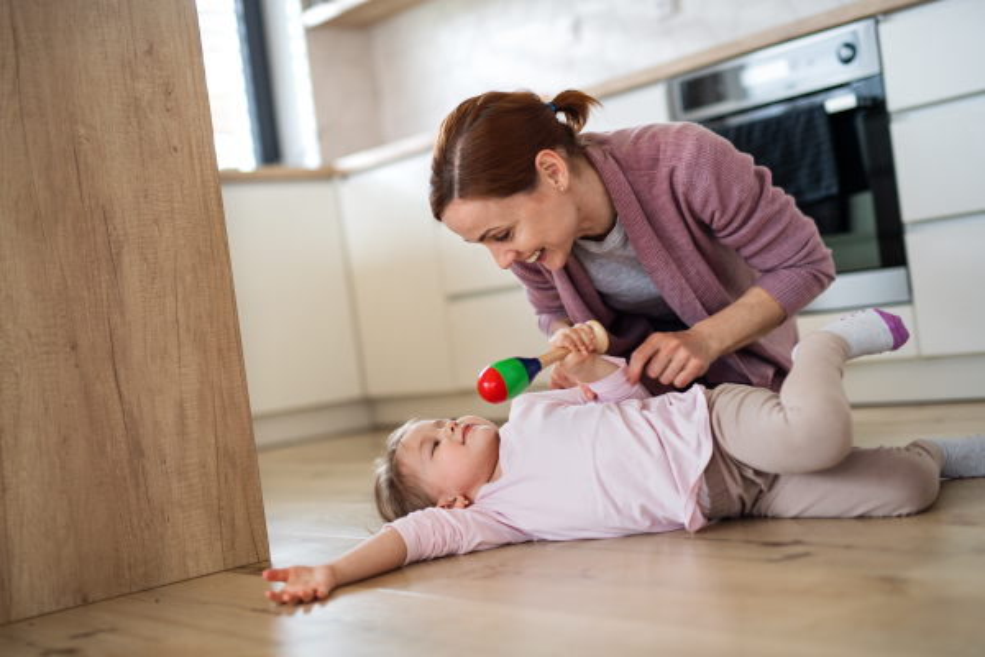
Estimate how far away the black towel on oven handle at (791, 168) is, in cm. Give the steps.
Opposite edges: (794, 108), (821, 234)
Physical size ≈ 29.3 cm
Size in the image = √((821 - 794)² + (234 - 108)²) = 129 px
Focal length ≈ 960 px
Distance from the camera = focal length · physical size / size in the image = 960 · 29.3 / 129 = 218.0 cm
